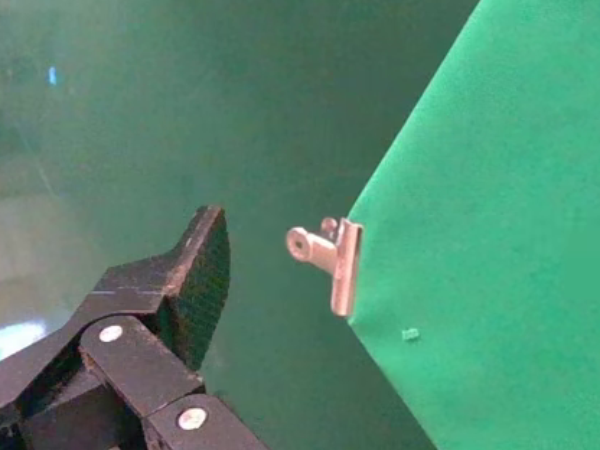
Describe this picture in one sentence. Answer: A black robotic gripper reaches in from the lower left near a metal clip attached to the edge of a bright green sheet, which lies over a dark green surface.
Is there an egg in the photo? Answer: No, there isn't.
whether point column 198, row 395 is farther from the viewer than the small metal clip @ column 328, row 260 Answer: no
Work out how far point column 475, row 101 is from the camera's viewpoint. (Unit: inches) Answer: 13
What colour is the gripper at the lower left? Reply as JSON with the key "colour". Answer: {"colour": "black"}
